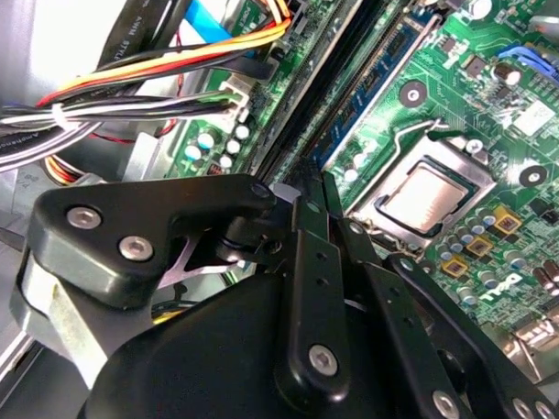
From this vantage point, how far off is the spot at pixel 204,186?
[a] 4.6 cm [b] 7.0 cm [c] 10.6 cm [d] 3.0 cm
[c]

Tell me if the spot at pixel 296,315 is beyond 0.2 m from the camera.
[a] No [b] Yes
[a]

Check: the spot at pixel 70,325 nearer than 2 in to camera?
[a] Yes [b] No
[b]

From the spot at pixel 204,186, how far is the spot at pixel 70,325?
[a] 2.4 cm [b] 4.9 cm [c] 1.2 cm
[b]

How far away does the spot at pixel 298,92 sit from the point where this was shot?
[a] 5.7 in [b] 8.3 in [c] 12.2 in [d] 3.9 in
[a]

